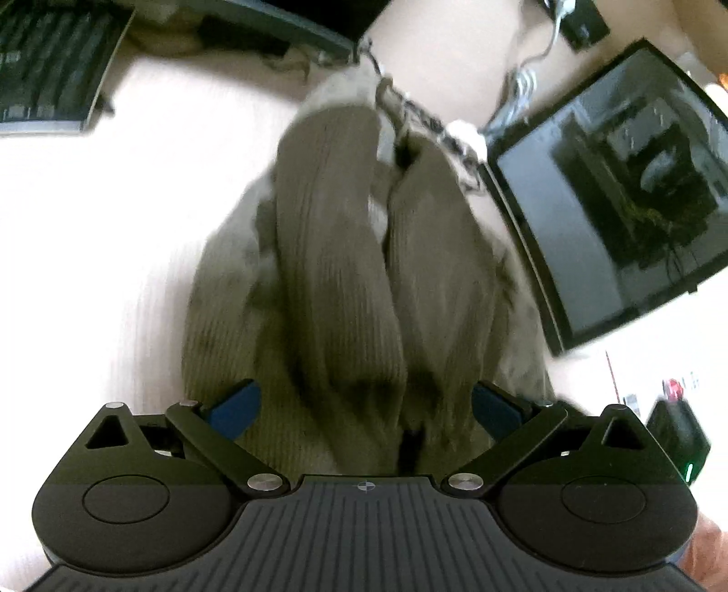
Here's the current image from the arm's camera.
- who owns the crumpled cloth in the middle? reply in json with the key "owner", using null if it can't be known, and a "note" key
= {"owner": null, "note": "can't tell who owns it from a photo"}
- If I'm looking through this camera, how far away is the spot at pixel 176,82, in centimetres?
= 23
- what is distance of the spot at pixel 583,164 to the camera
I need it in centimetres.
= 40
- the depth at the spot at pixel 552,262, in centimetres?
= 43
- Need to know the nearer one: the pale desk at 91,228 or the spot at pixel 645,305.
= pale desk at 91,228
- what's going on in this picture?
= a dark two-fingered gripper is held over a crumpled grey-brown cloth on a pale desk, with a black keyboard and a dark screen nearby.
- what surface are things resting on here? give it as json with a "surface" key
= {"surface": "a pale desk or tabletop"}
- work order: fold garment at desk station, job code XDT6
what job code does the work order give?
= the job code is XDT6.
